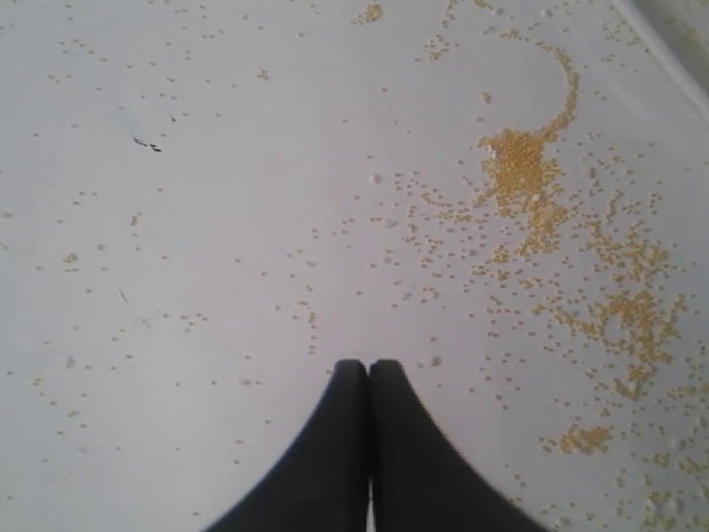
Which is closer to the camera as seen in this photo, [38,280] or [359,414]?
[359,414]

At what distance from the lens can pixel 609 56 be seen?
26.3 centimetres

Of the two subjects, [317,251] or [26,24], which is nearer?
[317,251]

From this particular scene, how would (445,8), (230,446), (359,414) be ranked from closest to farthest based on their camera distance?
(359,414)
(230,446)
(445,8)

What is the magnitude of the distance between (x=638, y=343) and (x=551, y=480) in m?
0.067

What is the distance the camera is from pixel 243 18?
274mm

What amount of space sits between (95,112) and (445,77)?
0.162 meters

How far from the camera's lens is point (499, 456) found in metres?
0.244

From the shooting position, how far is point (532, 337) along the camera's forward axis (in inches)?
9.80

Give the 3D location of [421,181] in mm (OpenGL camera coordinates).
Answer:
(30, 38, -260)

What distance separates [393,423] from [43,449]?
0.717 ft

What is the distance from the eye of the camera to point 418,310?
0.253 m

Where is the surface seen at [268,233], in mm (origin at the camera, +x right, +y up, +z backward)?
(-38, 14, -260)

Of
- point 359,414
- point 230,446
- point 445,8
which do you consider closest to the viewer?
point 359,414

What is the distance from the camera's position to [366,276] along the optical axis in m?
0.256

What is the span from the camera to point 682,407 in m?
0.243

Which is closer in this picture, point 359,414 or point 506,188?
point 359,414

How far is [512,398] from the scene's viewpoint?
0.246 m

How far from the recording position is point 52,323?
10.19 inches

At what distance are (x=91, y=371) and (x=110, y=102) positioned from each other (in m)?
0.122

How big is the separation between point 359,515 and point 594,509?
0.671 feet

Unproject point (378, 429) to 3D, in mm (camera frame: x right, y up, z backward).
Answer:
(4, -25, -90)

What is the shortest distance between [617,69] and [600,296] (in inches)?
4.06
